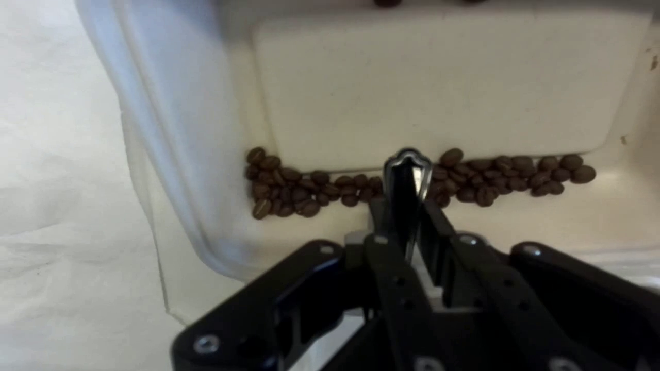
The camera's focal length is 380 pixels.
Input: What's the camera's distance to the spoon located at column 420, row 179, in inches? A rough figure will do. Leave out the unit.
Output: 6
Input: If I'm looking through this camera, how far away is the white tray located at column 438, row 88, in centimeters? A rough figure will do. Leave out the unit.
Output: 17
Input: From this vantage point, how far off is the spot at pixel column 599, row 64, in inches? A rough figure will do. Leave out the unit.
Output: 6
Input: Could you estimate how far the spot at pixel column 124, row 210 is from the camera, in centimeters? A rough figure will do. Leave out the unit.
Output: 21
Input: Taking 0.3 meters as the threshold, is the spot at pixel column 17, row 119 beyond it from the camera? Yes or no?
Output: no
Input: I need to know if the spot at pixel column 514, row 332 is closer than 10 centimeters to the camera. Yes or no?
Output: yes
